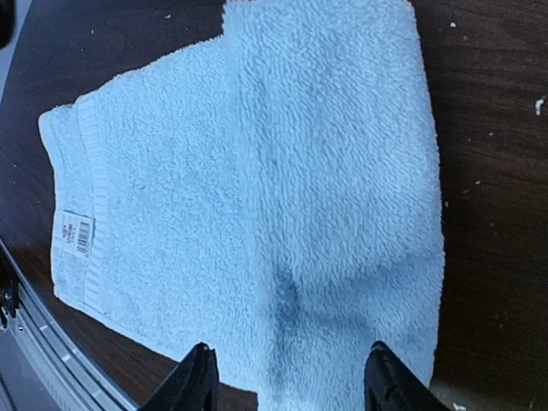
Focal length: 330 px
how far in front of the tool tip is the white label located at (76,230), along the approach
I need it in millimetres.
Around 118 mm.
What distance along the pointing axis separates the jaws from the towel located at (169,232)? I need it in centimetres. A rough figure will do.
Around 8 cm.
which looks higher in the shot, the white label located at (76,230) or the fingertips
The white label located at (76,230).
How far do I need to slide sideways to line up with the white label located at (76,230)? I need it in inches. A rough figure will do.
6 in to the left.
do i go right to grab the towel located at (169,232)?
No.
